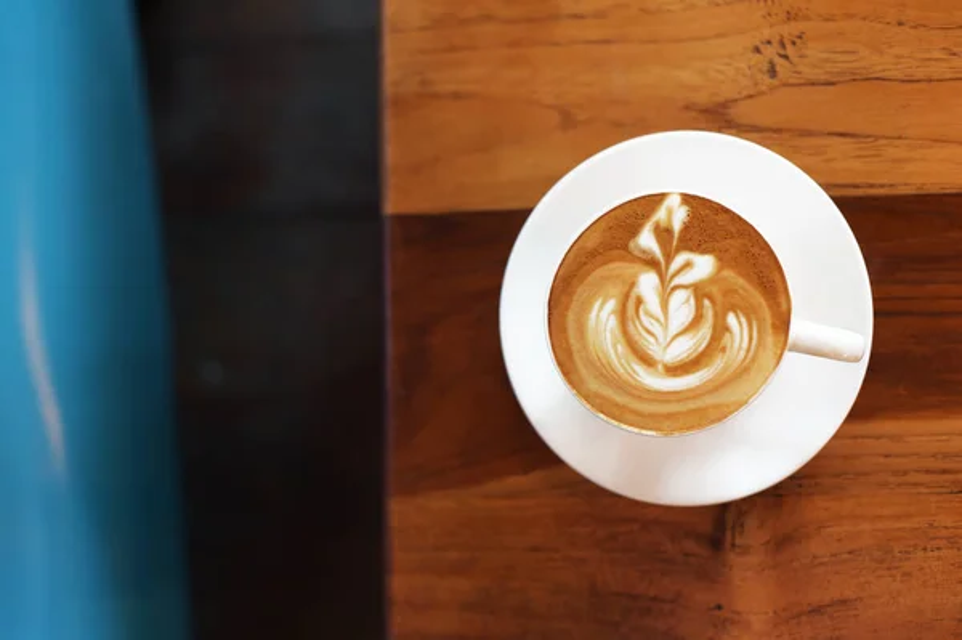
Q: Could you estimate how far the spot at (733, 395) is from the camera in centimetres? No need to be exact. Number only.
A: 52
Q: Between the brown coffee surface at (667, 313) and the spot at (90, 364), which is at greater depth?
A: spot at (90, 364)
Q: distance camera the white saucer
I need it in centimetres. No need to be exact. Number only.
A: 55
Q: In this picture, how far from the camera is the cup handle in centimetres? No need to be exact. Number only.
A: 51
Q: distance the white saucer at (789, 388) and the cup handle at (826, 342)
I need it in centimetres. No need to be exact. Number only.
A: 4
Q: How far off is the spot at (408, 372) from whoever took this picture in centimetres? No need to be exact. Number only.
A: 57
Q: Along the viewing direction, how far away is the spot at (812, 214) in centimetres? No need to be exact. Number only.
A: 54
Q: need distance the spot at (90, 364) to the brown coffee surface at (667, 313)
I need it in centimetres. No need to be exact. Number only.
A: 28
